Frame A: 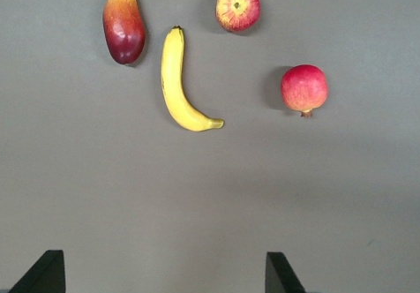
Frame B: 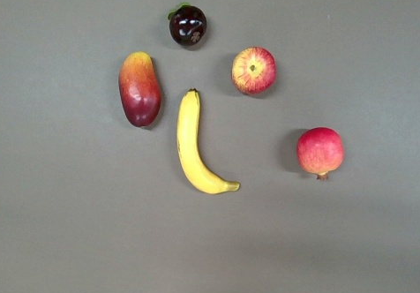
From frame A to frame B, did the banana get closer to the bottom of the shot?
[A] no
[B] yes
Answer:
[B]
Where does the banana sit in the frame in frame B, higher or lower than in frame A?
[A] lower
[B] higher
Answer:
[A]
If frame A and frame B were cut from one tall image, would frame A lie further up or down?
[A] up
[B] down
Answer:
[B]
